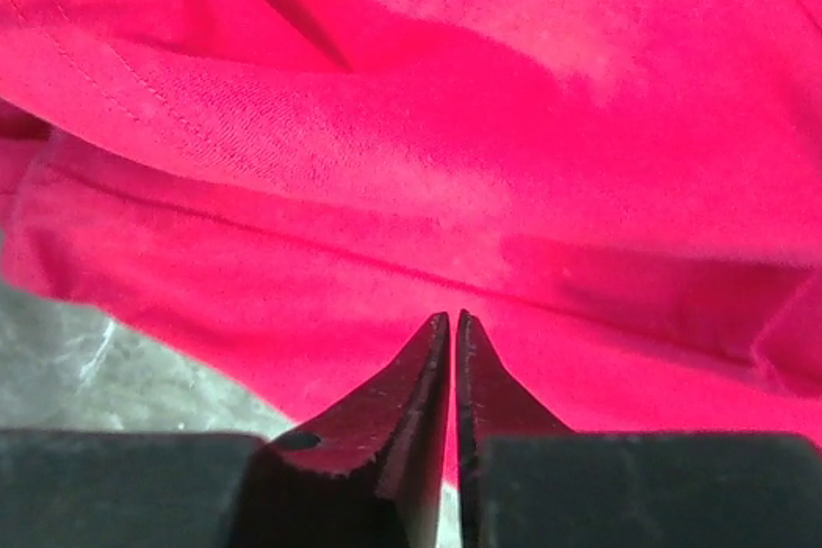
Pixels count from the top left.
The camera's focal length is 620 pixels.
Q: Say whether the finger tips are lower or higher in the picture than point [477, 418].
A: higher
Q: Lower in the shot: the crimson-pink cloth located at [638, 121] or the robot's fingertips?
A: the robot's fingertips
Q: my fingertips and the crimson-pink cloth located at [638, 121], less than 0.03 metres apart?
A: no
